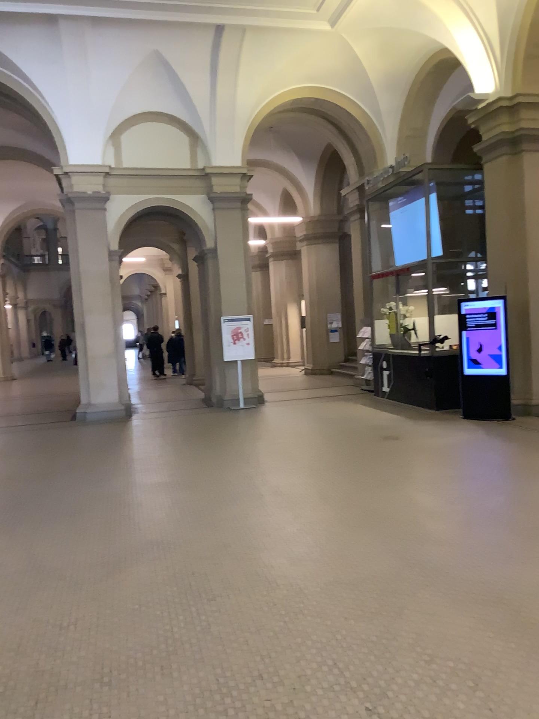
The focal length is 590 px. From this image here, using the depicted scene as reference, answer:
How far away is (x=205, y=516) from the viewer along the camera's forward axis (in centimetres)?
493

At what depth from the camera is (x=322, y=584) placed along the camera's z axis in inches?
141

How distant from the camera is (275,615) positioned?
3.24 m

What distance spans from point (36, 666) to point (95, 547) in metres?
1.52

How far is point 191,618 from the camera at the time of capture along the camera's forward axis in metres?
3.26

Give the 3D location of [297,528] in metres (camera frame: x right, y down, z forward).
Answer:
(0.22, 1.35, 4.56)

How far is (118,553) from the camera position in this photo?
4258 mm

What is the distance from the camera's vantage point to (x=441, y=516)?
4.57 meters

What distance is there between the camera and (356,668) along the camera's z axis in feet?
8.87

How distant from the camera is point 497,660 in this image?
2697 millimetres

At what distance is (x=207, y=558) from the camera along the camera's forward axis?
13.4 ft

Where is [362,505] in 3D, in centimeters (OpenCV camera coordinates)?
(78, 128, 494)

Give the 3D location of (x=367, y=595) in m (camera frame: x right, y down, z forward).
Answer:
(0.57, 1.39, 3.40)

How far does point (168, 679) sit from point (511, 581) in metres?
2.03
